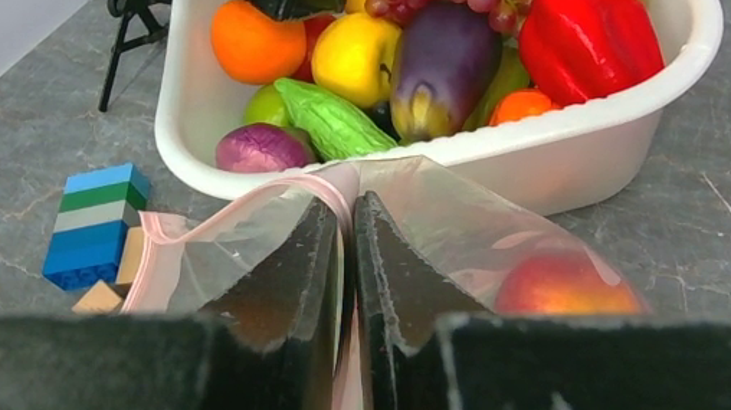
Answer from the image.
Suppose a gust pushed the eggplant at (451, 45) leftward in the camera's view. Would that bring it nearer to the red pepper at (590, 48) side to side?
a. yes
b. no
b. no
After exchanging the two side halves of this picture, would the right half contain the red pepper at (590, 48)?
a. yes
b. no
b. no
